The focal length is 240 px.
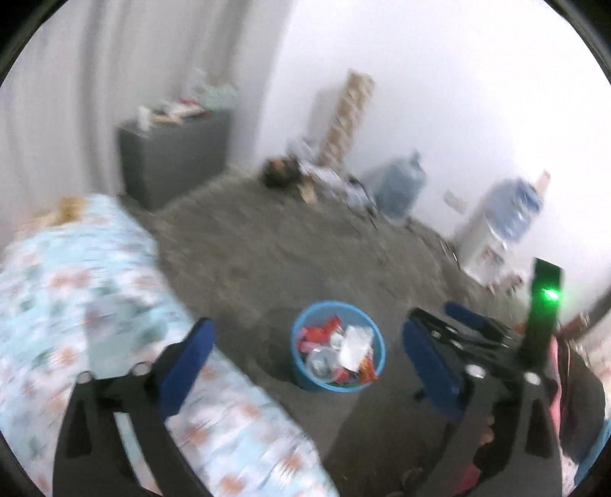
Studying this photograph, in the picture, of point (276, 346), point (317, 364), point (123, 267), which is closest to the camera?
point (123, 267)

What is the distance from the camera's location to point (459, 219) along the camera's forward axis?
1.42 metres

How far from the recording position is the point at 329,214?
1.35m

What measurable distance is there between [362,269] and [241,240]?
57.9 centimetres

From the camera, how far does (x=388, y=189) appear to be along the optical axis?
144.5 centimetres

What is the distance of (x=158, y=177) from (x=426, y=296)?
1.44 meters

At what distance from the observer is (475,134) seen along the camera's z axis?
104.8 centimetres

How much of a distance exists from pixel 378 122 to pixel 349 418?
5.244ft

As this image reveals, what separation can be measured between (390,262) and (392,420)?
2.600 feet

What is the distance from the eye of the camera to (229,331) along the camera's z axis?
715 mm

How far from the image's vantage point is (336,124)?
1.36 m

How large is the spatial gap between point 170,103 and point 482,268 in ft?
6.92

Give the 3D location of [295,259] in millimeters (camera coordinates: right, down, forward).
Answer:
(-55, 19, 1028)

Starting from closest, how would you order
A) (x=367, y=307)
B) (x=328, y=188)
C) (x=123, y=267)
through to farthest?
(x=123, y=267), (x=367, y=307), (x=328, y=188)

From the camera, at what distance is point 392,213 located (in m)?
1.50

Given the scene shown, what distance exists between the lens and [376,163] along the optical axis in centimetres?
150.5

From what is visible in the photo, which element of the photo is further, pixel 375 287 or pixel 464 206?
pixel 464 206

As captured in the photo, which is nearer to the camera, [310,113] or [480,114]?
[480,114]

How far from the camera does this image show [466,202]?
1327 millimetres

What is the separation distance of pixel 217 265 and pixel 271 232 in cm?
32.7

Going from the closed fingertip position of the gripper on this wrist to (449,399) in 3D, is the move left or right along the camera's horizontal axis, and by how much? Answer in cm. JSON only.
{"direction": "right", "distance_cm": 5.0}

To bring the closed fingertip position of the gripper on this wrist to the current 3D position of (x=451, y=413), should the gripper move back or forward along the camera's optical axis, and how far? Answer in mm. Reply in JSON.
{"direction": "back", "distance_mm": 75}

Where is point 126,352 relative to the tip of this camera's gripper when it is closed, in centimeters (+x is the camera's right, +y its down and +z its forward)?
(-17.5, 5.9, 3.1)

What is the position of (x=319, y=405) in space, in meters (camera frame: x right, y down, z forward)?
(0.035, 0.455, 0.605)

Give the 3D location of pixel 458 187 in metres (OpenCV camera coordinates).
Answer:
(1.022, -0.462, 1.304)

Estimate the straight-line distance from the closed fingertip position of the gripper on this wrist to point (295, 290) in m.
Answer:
0.79
